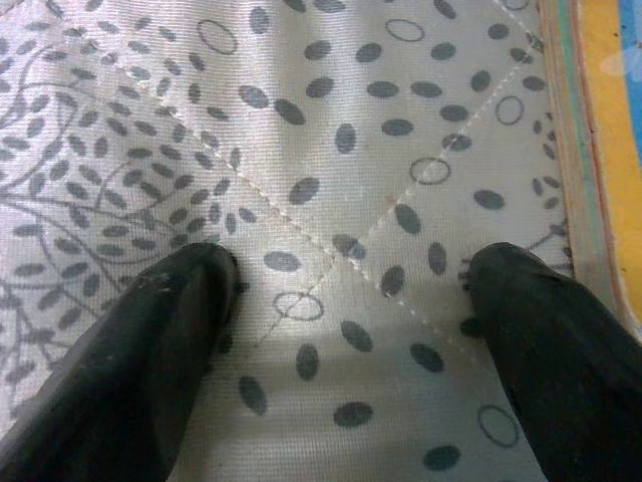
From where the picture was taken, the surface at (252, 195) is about 10.3 centimeters away.
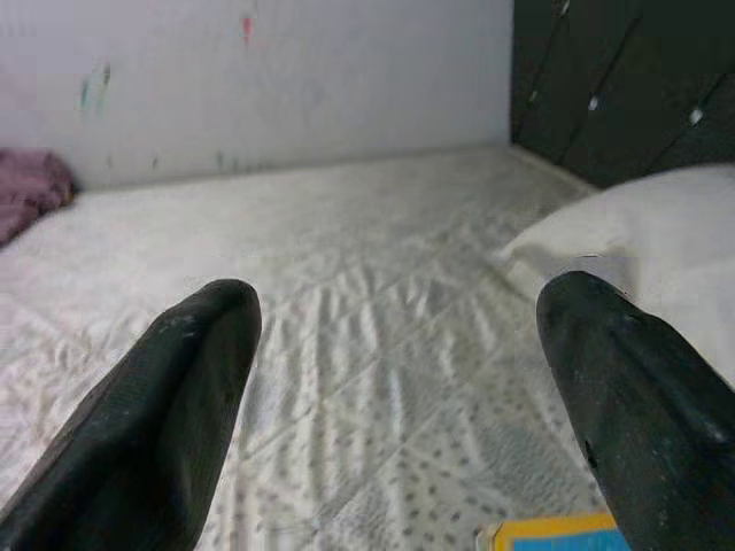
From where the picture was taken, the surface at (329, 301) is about 64.4 centimeters away.
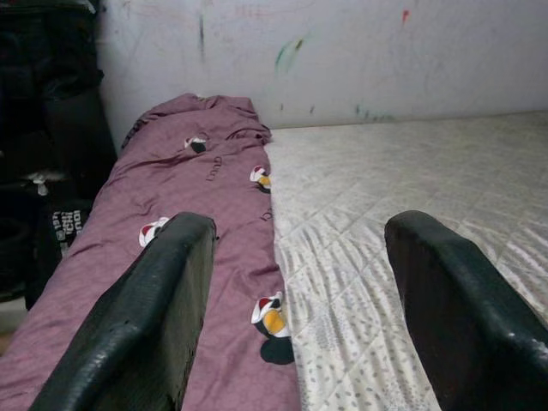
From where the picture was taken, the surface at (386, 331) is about 54.5 centimeters away.
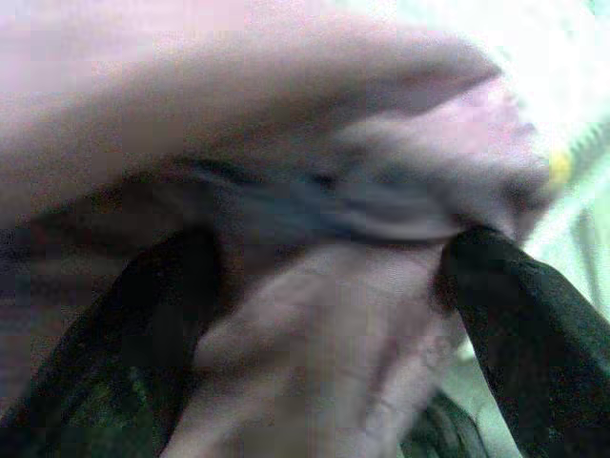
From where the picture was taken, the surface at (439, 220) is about 8.9 centimeters away.
